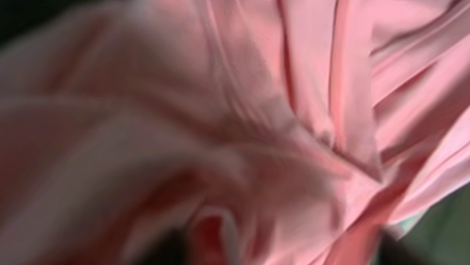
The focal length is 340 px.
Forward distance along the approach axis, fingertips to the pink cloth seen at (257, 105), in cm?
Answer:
Around 7.3 centimeters
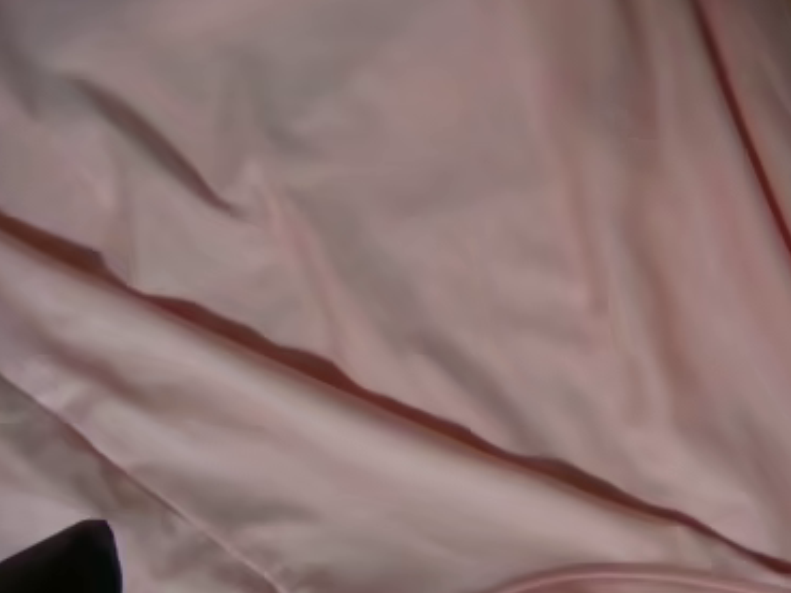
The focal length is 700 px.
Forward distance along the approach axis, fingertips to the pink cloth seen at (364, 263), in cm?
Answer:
Around 16.2 centimeters
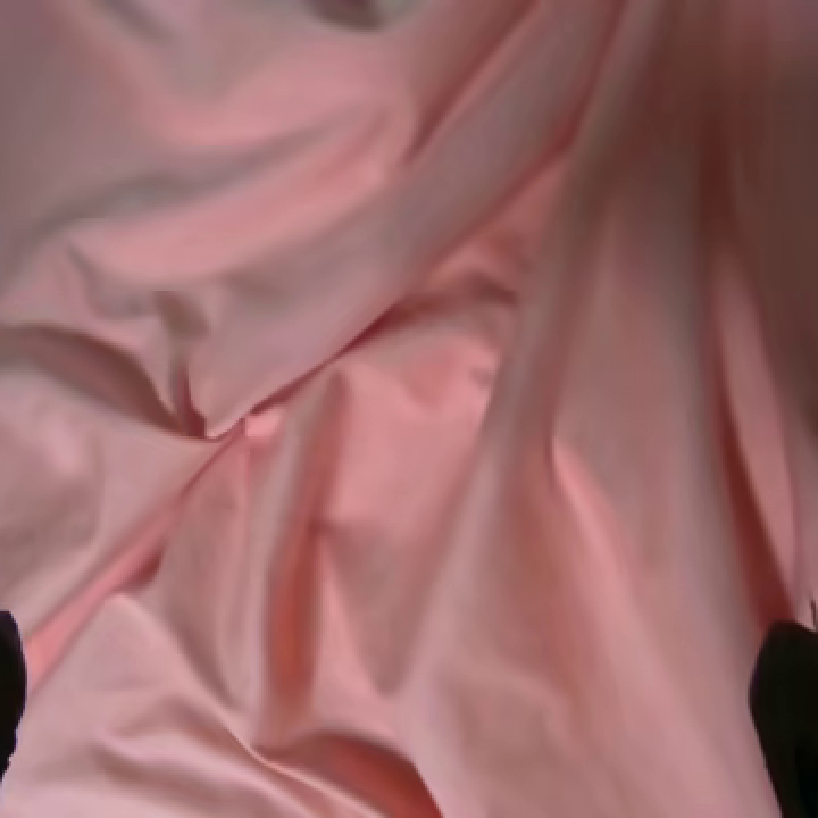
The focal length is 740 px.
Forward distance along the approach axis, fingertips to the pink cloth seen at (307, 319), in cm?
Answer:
Around 11.3 centimeters
